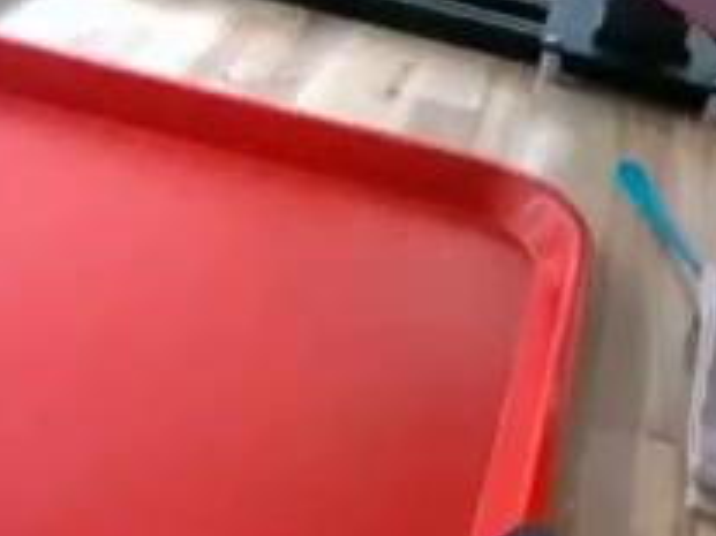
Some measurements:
Operator: Assess if point (645, 53) is at a larger distance from the camera than point (534, 261). Answer yes or no.
Robot: Yes
Operator: Guess how far point (150, 347) is from the lens. [mm] Reply in plain English.
Robot: Point (150, 347) sits about 444 mm away.
Operator: Point (8, 229) closer than 200 mm to the lens? Answer yes or no.
Robot: No
Operator: Distance of point (534, 406) from camera < 260 mm? Answer yes or no.
Robot: No
Operator: Compute the depth of point (209, 330) in camera coordinates. [mm] Reply in plain English.
Robot: Estimated at 456 mm.
Operator: If you stretched a string from point (534, 406) straight to point (60, 534), how long would it be? [mm] Reply in plain English.
Robot: I'd say 163 mm.
Operator: Depth of point (60, 534) from the viewer? [mm] Reply in plain English.
Robot: Looks like 360 mm.
Operator: Point (8, 229) to point (645, 53), how far? [mm] Reply in plain English.
Robot: Just about 404 mm.
